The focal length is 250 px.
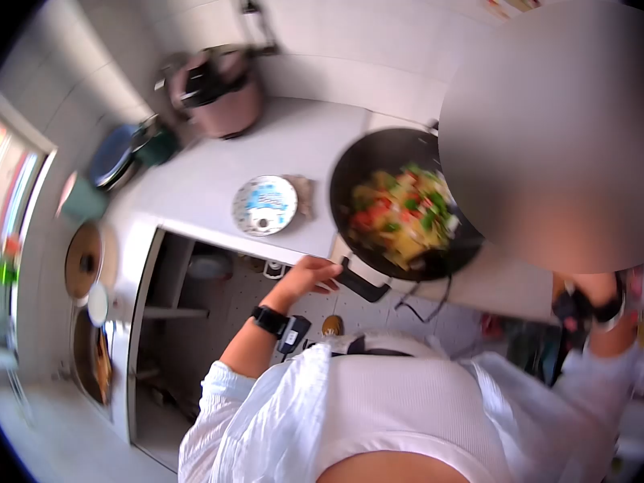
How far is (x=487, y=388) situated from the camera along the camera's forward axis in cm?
19.0

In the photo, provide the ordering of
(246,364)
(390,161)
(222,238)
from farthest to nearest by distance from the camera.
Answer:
(222,238) → (390,161) → (246,364)

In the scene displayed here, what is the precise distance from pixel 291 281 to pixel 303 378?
0.175 m

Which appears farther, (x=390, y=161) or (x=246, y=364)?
(x=390, y=161)

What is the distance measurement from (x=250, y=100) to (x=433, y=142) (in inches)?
21.82

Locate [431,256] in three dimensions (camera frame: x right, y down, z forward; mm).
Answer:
(236, 32, 493)

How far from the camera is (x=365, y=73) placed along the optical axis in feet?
2.042

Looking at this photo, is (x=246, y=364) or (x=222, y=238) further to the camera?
(x=222, y=238)

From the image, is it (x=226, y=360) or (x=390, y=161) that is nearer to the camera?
(x=226, y=360)

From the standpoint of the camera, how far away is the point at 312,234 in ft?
2.133

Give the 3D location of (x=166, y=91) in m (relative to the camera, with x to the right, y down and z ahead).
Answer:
(-0.539, -0.517, 0.605)

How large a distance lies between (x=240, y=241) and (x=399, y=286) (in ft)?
2.732

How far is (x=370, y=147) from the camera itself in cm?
58.8

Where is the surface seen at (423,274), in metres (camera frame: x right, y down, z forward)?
(0.227, 0.074, 0.520)

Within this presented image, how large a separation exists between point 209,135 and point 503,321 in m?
1.652

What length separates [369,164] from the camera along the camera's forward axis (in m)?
0.599

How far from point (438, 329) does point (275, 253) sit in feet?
3.297

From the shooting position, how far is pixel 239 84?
58.5cm

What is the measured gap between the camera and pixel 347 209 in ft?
1.847

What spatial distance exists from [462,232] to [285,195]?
1.553 feet

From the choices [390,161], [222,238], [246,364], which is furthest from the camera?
[222,238]

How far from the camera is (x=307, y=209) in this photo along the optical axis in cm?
67.4

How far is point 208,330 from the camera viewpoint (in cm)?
130.8
